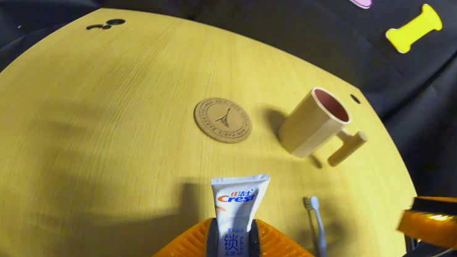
Query: To drag the cup toward the middle of the image, which side of it do you hold, left or right?
Result: left
Query: Mirror the photo across its vertical centre line. From the toothpaste, which way is the cup now, right or left?
Result: left
Query: Suppose a leash fixed at the camera lets a toy go as far as the cup at most. Could the toy get to the toothpaste?
Result: yes
Query: If the gripper always grabs whichever remaining object is closest to the camera, would it grab the toothpaste later than the cup?
Result: no
